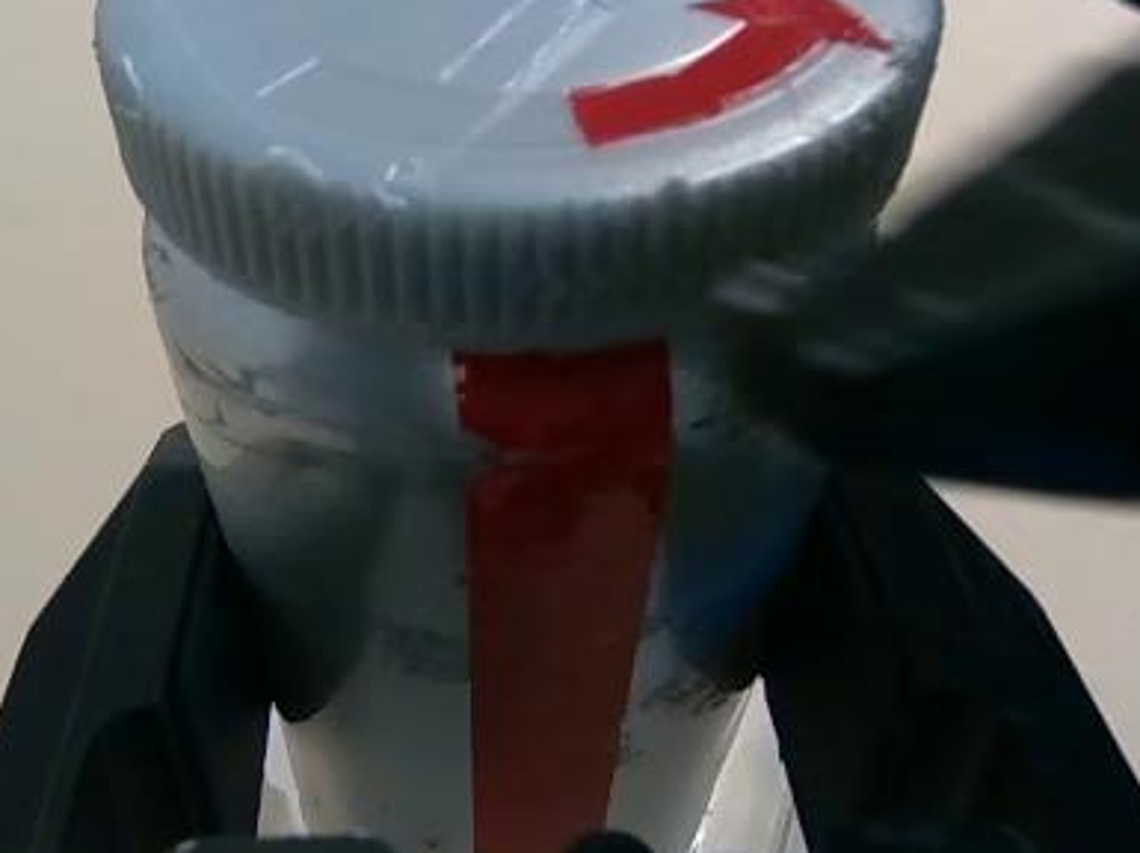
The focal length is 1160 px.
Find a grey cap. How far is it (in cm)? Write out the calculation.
Location: (487, 75)
Opposite edges: (109, 88), (934, 59)
Size in the image = √((934 − 109)² + (88 − 59)²) = 826 px
Actual size ≈ 4.8 cm
Depth = focal length × actual size ÷ size in the image = 1160 × 4.8 ÷ 826 = 6.7 cm
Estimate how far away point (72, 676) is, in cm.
8.3
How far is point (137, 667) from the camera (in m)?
0.083
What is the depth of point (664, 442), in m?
0.071
